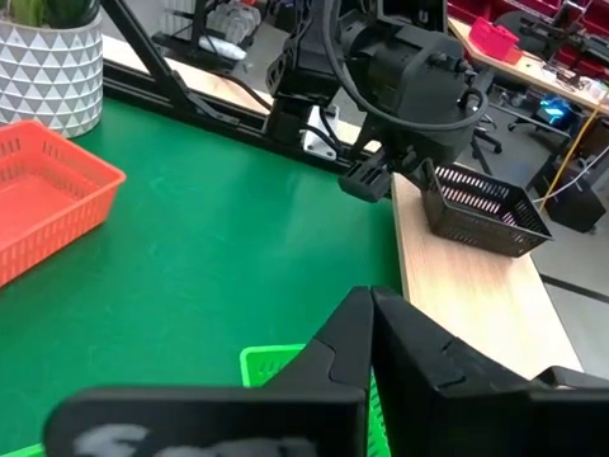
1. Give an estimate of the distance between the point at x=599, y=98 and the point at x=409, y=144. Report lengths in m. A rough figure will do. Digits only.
2.46
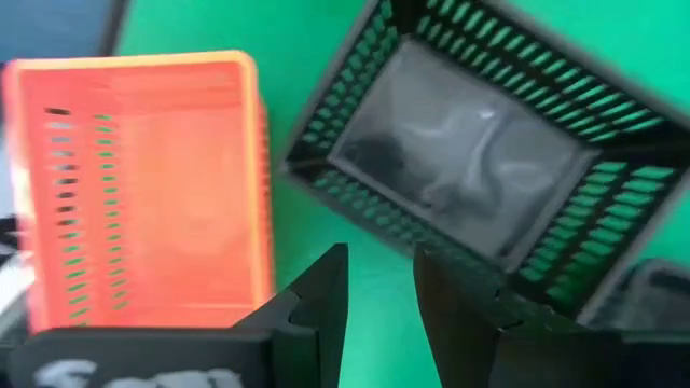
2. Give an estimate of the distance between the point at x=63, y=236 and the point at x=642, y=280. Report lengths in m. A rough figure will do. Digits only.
0.33
